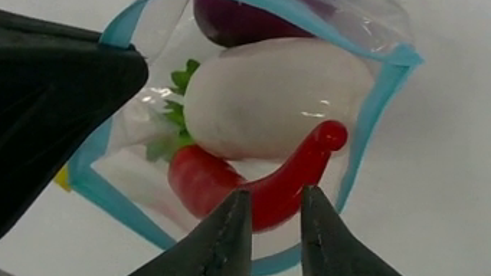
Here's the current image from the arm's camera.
To put the white radish @ (x=307, y=71) where the red chili @ (x=213, y=186) is, should it go right or left in the photo?
=> left
Direction in the image for moving the red chili @ (x=213, y=186) to the white radish @ (x=307, y=71)? Answer up or down.
=> up
